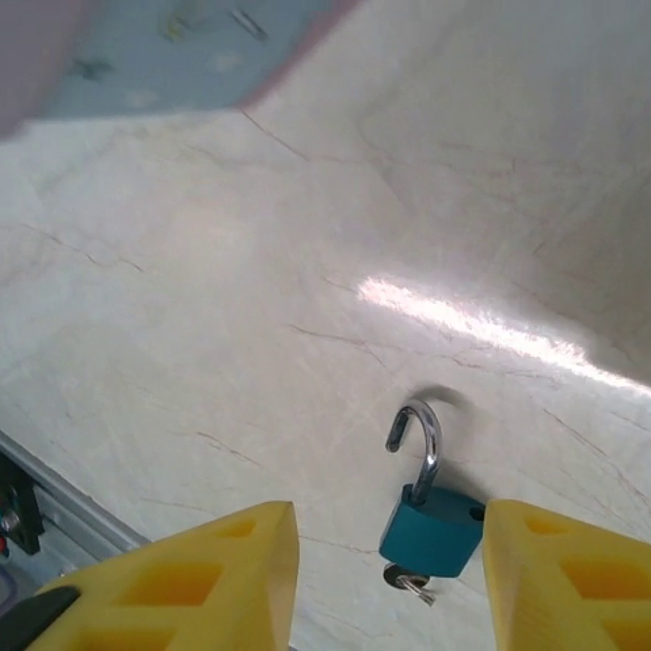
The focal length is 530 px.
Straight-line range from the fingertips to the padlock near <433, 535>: five centimetres.
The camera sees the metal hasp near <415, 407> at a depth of fourteen centimetres.
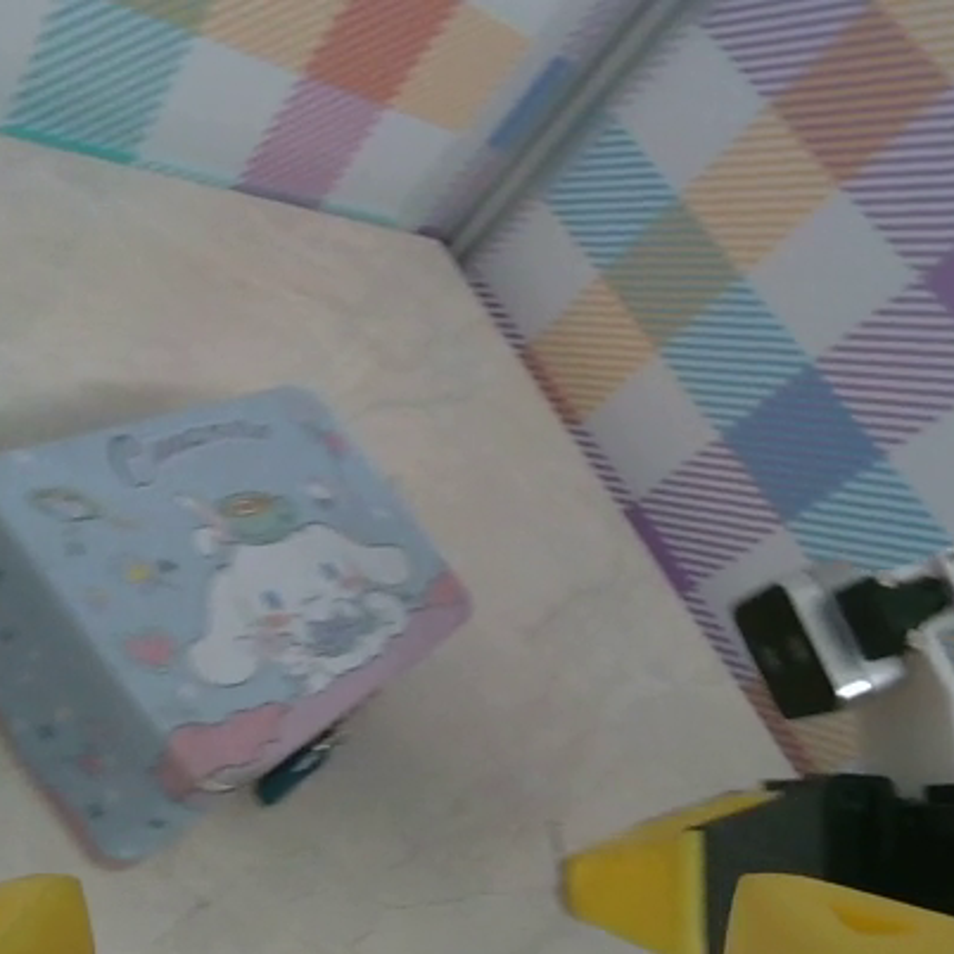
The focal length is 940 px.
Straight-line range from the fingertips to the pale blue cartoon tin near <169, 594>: twenty-two centimetres.
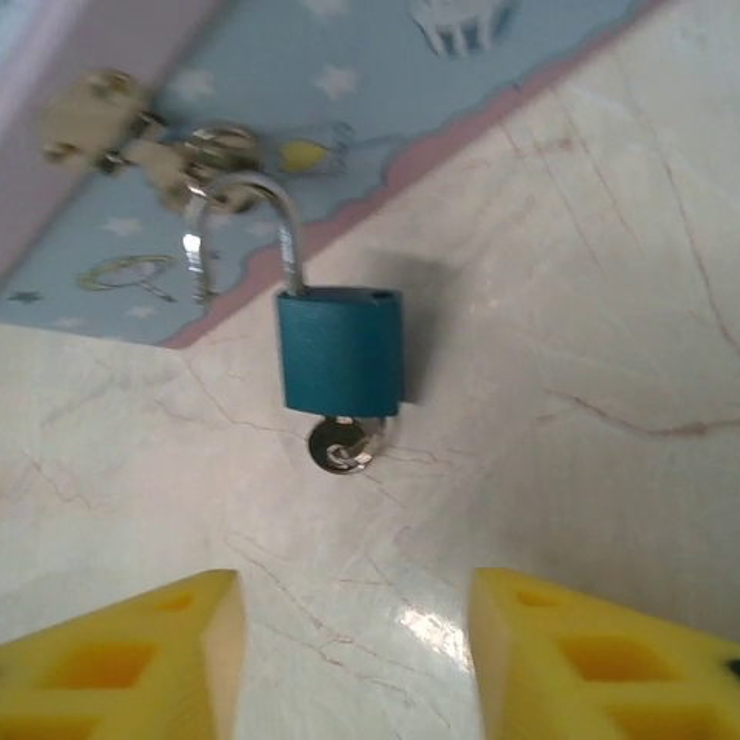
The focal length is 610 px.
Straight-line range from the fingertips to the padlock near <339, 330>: five centimetres.
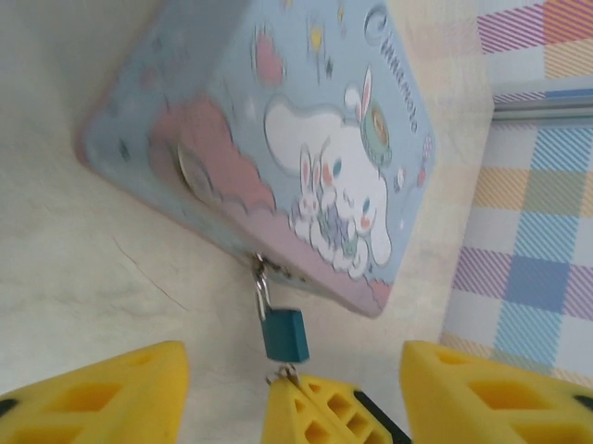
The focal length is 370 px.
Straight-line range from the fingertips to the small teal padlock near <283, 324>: nine centimetres.
